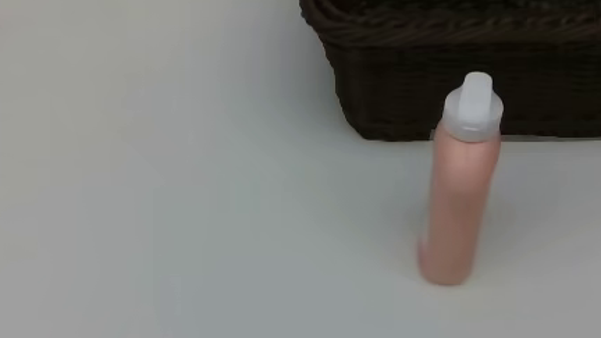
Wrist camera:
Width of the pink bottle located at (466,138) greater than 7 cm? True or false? false
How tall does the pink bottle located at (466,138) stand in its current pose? ~12.0 cm
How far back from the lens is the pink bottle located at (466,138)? ~39.4 cm
